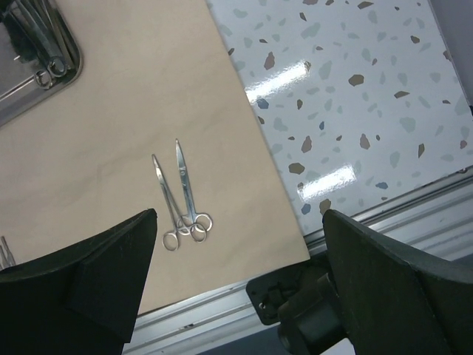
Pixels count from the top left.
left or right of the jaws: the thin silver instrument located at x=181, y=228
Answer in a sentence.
For alignment with the thin silver instrument located at x=181, y=228, the direction of travel is left.
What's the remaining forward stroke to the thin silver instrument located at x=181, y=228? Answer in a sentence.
The remaining forward travel before the fingers are even with the thin silver instrument located at x=181, y=228 is 0.133 m.
